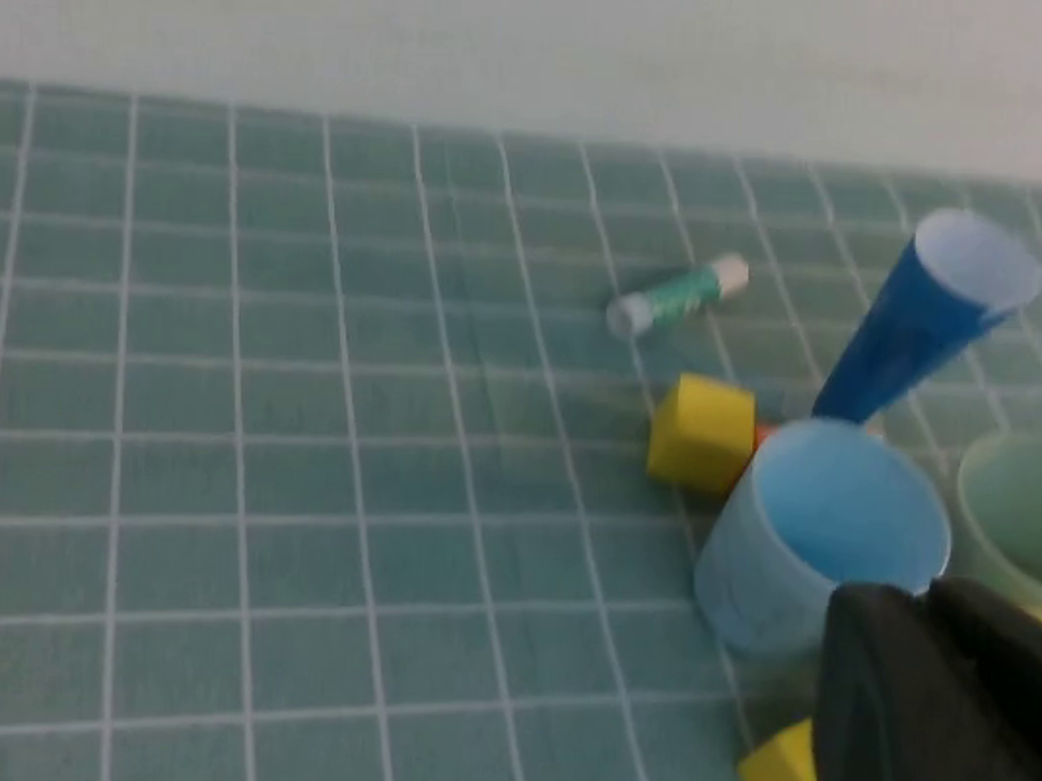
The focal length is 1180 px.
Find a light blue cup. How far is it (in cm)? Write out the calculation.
Position in the image: (833, 508)
Opposite edges: (696, 588), (921, 473)
Apparent span = √((921 − 696)² + (588 − 473)²) = 253 px
Real span ≈ 9.8 cm
Depth = focal length × real span / apparent span = 1180 × 9.8 / 253 = 45.7 cm
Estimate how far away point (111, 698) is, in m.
0.409
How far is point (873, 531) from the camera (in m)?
0.472
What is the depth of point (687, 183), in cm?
65.9
